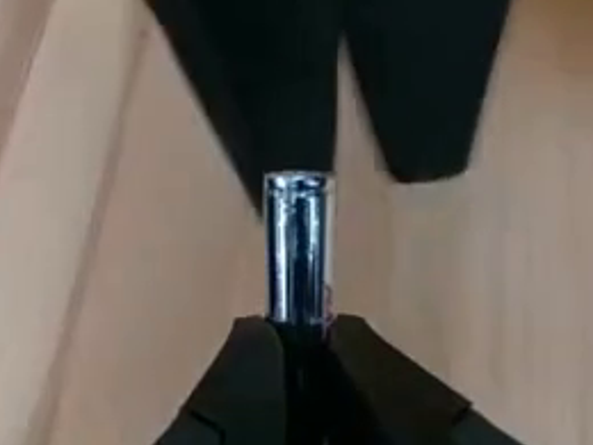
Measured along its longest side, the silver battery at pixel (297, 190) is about 2 cm.
